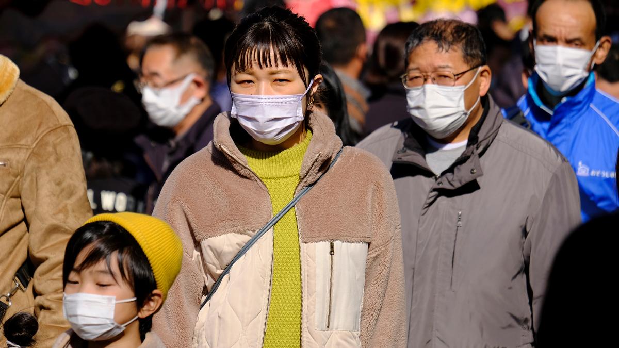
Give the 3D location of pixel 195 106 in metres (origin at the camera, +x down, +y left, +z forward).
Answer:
(-0.46, 0.78, 12.09)

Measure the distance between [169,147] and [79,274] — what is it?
18.4ft

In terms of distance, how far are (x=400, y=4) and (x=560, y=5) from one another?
15777 mm

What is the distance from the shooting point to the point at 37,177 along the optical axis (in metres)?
7.52

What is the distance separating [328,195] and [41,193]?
4.33 feet

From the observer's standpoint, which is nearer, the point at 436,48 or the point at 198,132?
the point at 436,48

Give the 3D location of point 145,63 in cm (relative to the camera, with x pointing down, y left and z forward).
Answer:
(-78, 116, 1249)

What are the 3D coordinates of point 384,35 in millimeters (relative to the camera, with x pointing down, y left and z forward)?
(-1034, -561, 13227)

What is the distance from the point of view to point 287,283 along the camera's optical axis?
6777 millimetres

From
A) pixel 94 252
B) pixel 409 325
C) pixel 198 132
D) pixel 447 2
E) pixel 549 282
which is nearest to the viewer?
pixel 549 282

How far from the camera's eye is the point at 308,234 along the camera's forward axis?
22.2 feet

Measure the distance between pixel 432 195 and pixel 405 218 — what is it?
0.20m

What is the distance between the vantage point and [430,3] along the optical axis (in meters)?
25.4

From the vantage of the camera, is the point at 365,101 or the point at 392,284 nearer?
the point at 392,284

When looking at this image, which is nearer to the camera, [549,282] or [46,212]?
[549,282]

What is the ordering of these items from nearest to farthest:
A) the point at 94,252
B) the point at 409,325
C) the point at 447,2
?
the point at 94,252 < the point at 409,325 < the point at 447,2

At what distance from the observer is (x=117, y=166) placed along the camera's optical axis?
11.7 metres

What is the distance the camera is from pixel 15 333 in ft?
23.4

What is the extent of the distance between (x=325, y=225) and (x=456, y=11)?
59.9 feet

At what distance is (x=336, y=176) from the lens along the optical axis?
7055 millimetres

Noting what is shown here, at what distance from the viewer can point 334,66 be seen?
45.6 feet

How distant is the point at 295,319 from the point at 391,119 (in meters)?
5.97

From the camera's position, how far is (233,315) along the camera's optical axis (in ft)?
21.7
